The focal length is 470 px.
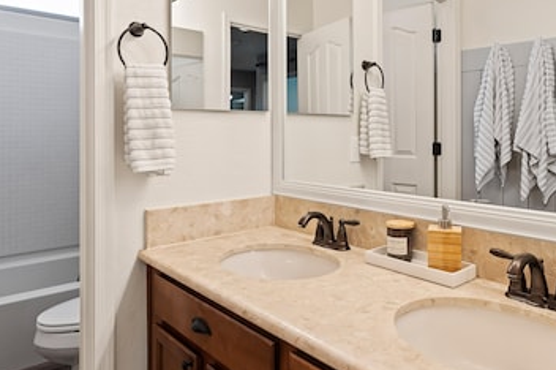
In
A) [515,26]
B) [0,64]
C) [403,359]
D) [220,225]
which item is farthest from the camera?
[0,64]

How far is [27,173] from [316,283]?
8.09 feet

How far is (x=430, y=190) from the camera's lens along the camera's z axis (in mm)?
1438

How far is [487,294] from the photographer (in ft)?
3.73

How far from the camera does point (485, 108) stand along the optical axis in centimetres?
126

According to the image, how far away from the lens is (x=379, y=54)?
5.20 feet

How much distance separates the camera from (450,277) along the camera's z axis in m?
1.21

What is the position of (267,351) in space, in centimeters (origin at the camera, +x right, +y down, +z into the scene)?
(-2, 37, 110)

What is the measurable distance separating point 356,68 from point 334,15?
25 cm

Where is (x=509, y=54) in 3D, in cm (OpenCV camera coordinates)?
(63, -35, 118)

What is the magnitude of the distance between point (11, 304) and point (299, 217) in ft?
5.49

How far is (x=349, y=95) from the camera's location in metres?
1.72

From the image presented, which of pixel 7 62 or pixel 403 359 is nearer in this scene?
pixel 403 359

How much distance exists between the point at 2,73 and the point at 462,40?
274cm

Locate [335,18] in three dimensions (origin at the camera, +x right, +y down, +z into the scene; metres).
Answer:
(0.23, -0.65, 1.74)

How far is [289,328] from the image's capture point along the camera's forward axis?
3.33 ft

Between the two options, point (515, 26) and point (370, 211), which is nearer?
point (515, 26)

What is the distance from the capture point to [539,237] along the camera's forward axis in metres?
1.13

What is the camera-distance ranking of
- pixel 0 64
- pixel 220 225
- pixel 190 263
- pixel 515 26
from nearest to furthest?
pixel 515 26 → pixel 190 263 → pixel 220 225 → pixel 0 64

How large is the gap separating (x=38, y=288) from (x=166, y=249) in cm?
186

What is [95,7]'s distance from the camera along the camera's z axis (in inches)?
59.4

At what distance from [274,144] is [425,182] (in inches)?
29.2

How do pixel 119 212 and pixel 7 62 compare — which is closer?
pixel 119 212
